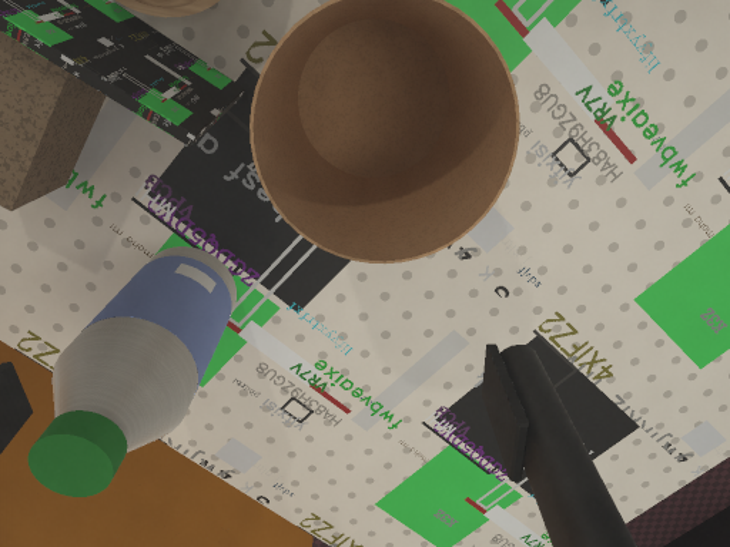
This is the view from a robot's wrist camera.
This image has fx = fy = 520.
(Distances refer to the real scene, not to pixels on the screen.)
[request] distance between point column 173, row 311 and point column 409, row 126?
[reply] ~154 mm.
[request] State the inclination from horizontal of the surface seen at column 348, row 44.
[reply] ~0 deg.
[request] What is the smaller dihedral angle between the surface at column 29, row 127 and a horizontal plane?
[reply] ~0 deg.
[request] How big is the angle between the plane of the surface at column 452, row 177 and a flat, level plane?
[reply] ~89 deg.
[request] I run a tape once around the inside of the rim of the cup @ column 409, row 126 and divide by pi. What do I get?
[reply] ~85 mm.
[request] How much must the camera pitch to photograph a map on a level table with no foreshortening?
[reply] ~24 deg.
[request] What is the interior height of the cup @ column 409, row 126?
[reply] ~115 mm.
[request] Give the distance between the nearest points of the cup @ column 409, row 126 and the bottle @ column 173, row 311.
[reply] ~87 mm.
